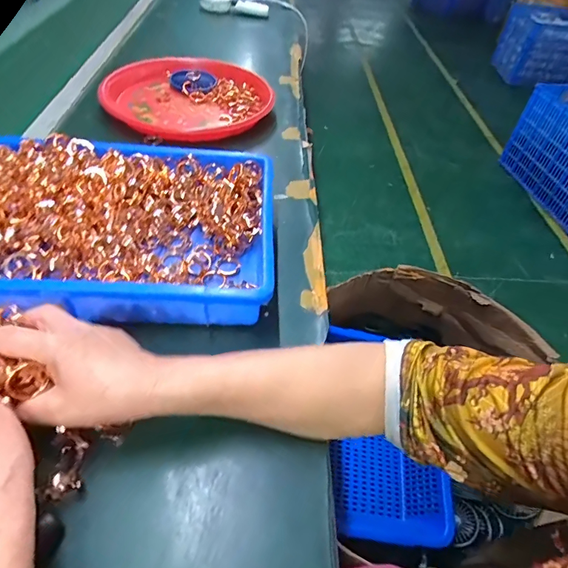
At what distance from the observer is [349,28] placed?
2.372m

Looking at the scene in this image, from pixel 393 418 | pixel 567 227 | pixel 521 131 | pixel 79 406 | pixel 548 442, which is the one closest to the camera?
pixel 548 442

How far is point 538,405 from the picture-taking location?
0.232 m

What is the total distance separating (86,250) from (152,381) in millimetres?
218

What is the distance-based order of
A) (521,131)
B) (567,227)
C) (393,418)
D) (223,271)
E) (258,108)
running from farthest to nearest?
(521,131) → (567,227) → (258,108) → (223,271) → (393,418)

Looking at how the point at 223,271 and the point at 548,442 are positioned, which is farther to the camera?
the point at 223,271

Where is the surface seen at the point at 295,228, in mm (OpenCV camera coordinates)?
(15, -72, 512)

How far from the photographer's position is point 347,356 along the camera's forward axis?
0.322 m

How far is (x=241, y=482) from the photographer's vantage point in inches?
12.65

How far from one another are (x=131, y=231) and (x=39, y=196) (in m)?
0.106

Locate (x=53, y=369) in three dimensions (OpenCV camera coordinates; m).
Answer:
(-0.157, 0.058, 0.277)

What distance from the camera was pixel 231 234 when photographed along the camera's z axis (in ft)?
1.501

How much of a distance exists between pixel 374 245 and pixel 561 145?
1074 mm

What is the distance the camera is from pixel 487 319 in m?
0.903

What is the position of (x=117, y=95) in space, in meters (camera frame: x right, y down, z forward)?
(-0.275, -0.311, 0.661)

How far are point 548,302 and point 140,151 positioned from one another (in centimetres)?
157.4

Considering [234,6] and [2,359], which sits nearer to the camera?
[2,359]

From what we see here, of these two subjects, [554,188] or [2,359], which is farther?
[554,188]

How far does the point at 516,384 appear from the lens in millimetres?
250

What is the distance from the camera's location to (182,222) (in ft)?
1.549

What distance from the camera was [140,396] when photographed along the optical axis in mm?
279

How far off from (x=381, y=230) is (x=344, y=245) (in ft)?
0.868

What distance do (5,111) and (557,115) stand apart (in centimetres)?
225.4
